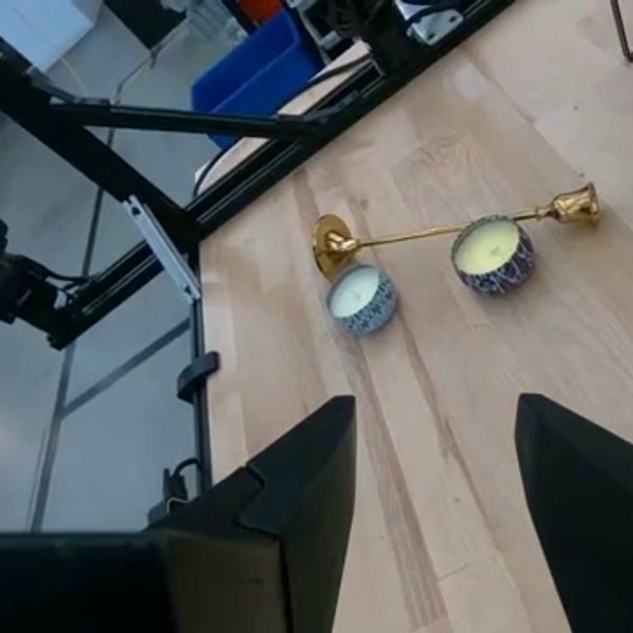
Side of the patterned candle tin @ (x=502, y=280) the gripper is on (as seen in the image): left
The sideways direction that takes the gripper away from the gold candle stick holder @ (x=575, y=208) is left.
